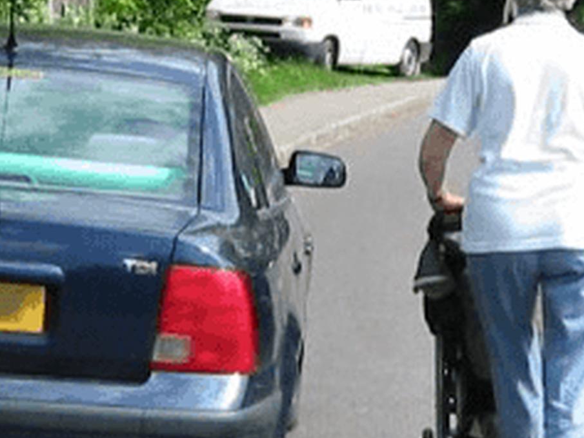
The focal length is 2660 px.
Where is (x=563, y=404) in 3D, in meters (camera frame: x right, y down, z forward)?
(0.78, 0.53, 7.59)

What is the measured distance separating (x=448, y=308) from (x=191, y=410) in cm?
176

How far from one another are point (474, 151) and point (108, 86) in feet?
66.3

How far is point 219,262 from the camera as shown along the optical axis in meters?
6.71

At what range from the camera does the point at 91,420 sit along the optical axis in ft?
21.4

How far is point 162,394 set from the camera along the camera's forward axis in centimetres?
660

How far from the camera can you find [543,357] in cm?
769

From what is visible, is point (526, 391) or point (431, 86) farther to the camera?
point (431, 86)

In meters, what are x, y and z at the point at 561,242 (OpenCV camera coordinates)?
(0.76, 0.07, 7.47)

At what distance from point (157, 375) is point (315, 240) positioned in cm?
1078

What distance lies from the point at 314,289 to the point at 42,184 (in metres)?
7.89

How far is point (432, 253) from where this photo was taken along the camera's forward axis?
8.07m

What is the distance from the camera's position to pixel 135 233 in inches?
263

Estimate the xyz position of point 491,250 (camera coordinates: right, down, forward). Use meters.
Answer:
(0.57, 0.09, 7.55)

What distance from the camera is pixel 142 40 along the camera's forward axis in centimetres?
819

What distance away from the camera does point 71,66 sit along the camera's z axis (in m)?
7.67

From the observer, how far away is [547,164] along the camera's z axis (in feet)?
24.7

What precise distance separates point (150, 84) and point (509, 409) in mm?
1396

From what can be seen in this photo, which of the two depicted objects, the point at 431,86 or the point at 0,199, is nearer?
the point at 0,199

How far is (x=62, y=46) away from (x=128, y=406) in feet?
5.39
